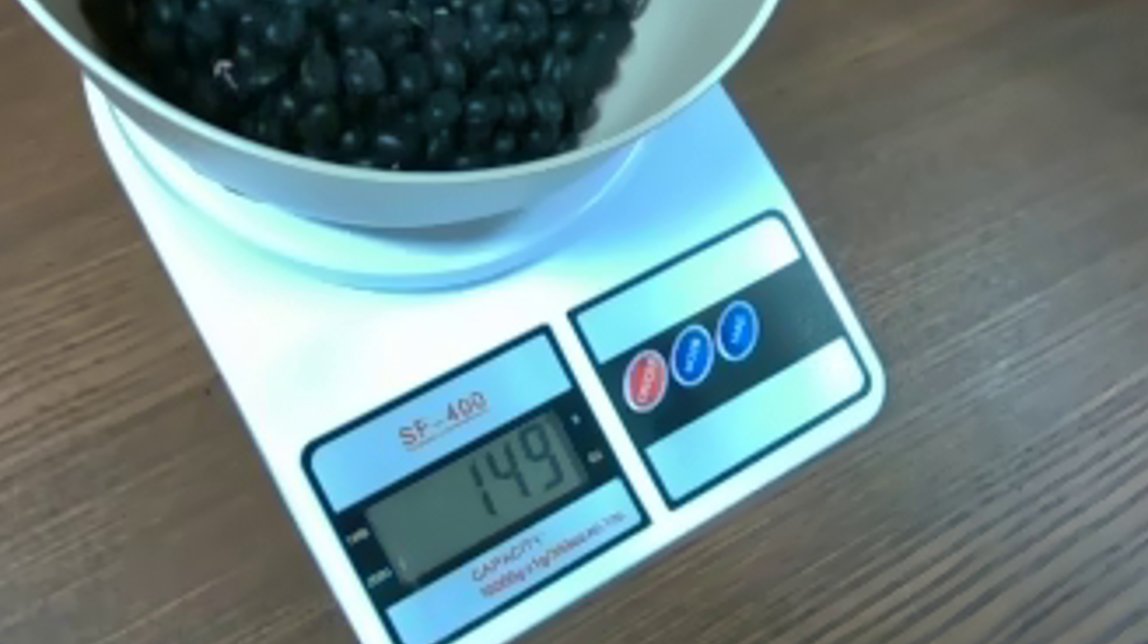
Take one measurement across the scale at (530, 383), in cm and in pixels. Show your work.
True span ≈ 14.9 cm
Edge pixels: (237, 400), (746, 127)
Span in the image = √((746 - 237)² + (400 - 127)²) = 578 px
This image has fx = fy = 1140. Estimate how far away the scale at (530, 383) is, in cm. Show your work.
Distance from the camera = focal length × true span / span in the image = 1140 × 14.9 / 578 = 29.4 cm
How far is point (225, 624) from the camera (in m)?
0.265
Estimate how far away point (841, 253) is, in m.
0.329
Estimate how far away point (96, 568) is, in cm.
26.2
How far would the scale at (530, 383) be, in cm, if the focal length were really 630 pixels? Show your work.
Distance from the camera = focal length × true span / span in the image = 630 × 14.9 / 578 = 16.2 cm
